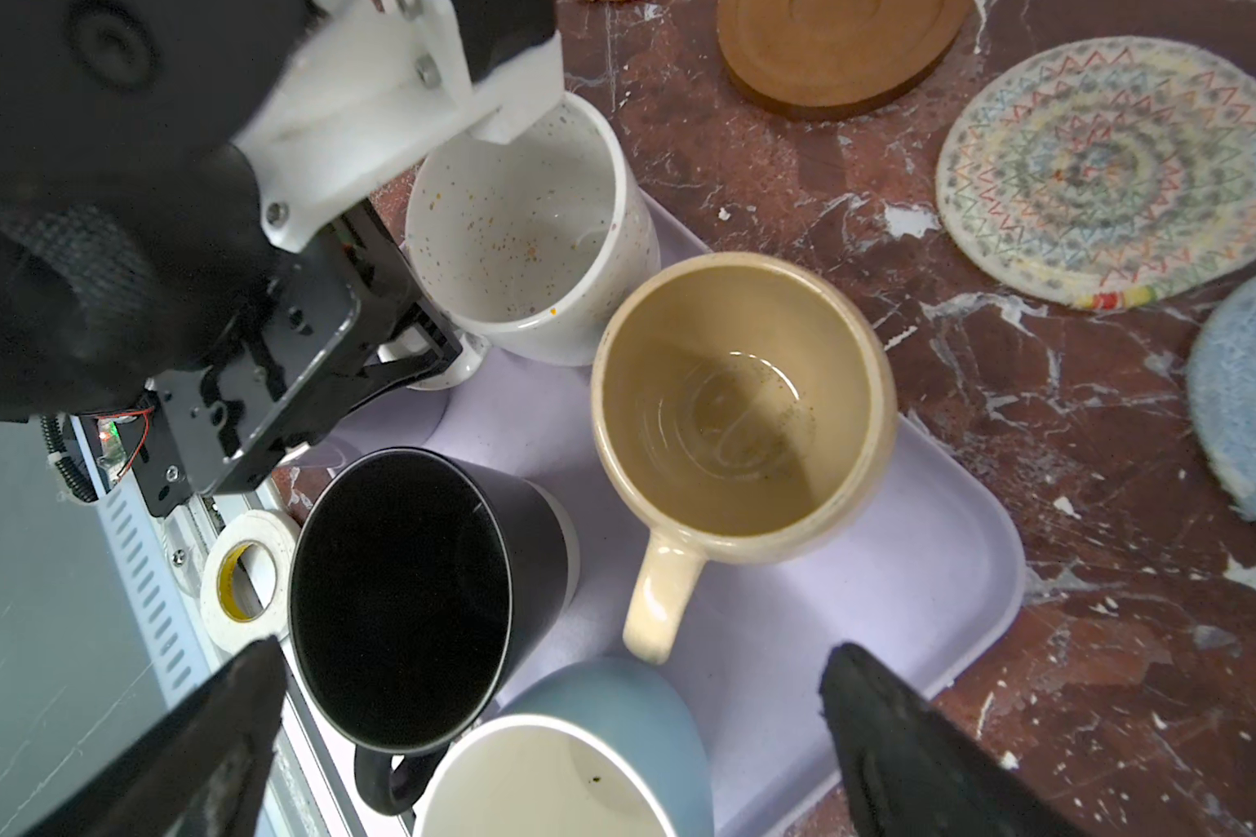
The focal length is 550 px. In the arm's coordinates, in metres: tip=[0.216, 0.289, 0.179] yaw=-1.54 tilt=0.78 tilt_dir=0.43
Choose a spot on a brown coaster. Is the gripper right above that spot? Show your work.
Brown coaster: pixel (845, 2)
Where the gripper would land: (652, 589)
Error right in the image: about 0.090 m
Error up in the image: about 0.242 m
Image right, in the arm's axes = (cos(yaw), sin(yaw)) = (cos(-1.54), sin(-1.54)) = (0.031, -1.000)
Image up, in the arm's axes = (-sin(yaw), cos(yaw)) = (1.000, 0.031)
Move = error right * image right + error up * image up = 0.090 * (0.031, -1.000) + 0.242 * (1.000, 0.031) = (0.245, -0.082) m
Target = tip + move = (0.216, 0.289) + (0.245, -0.082) = (0.461, 0.207) m
Distance to move = sqrt(0.245^2 + (-0.082)^2) = 0.258 m
Lined up (within 0.02 m)? 0.258 >= 0.02, so no
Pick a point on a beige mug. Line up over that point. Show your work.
Beige mug: pixel (742, 373)
Where the gripper would land: (652, 589)
Error right in the image: about 0.030 m
Error up in the image: about 0.076 m
Image right, in the arm's axes = (cos(yaw), sin(yaw)) = (cos(-1.54), sin(-1.54)) = (0.031, -1.000)
Image up, in the arm's axes = (-sin(yaw), cos(yaw)) = (1.000, 0.031)
Move = error right * image right + error up * image up = 0.030 * (0.031, -1.000) + 0.076 * (1.000, 0.031) = (0.077, -0.028) m
Target = tip + move = (0.216, 0.289) + (0.077, -0.028) = (0.293, 0.261) m
Distance to move = sqrt(0.077^2 + (-0.028)^2) = 0.082 m
Already lined up (within 0.02 m)? 0.082 >= 0.02, so no
